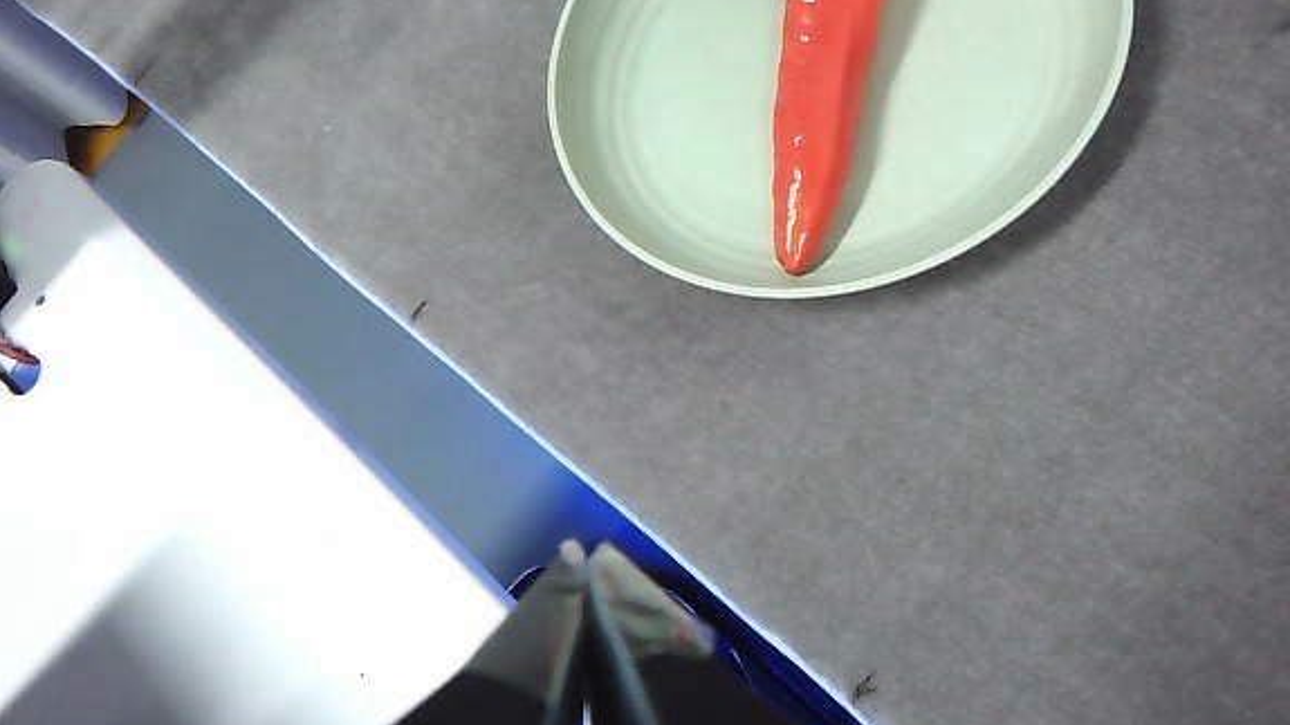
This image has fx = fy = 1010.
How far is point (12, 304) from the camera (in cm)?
48.1
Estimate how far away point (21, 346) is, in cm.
46.8
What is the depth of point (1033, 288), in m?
0.327
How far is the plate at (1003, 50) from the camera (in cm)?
34.5
